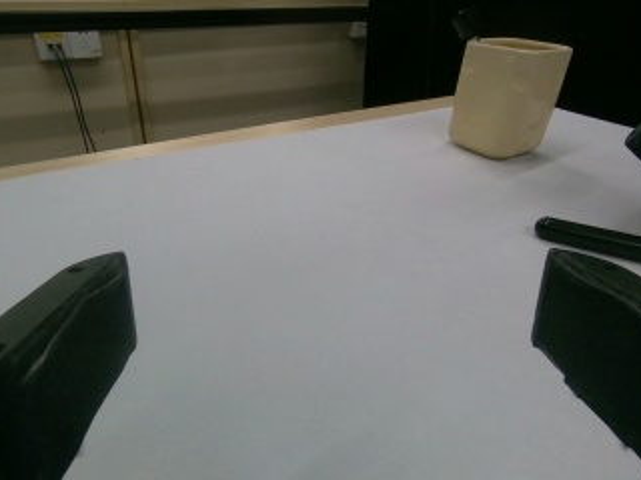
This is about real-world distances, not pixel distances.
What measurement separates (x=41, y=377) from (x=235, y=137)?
0.52 metres

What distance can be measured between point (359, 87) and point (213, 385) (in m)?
1.90

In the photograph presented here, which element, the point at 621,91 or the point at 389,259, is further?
the point at 621,91

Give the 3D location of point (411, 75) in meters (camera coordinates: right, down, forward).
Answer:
(0.302, -0.553, 1.475)

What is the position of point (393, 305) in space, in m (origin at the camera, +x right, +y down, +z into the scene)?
(0.043, 0.038, 0.260)

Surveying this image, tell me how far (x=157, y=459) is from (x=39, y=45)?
1.38 m

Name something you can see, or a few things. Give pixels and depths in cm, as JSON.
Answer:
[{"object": "cup", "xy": [507, 95], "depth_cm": 43.2}, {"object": "brush", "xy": [611, 243], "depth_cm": 31.8}]

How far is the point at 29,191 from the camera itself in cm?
35.1

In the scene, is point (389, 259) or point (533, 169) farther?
point (533, 169)

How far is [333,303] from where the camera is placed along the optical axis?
258mm

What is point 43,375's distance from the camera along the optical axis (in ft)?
0.20

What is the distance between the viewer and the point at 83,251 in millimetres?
285

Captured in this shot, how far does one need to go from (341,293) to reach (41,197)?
264 millimetres

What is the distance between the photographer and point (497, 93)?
43.8 cm

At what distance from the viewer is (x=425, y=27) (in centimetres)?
140.6

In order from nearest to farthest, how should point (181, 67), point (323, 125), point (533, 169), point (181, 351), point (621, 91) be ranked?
point (181, 351)
point (533, 169)
point (323, 125)
point (621, 91)
point (181, 67)

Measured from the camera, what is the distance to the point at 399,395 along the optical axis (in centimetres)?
20.5

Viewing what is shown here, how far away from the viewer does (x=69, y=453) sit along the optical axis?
0.225ft
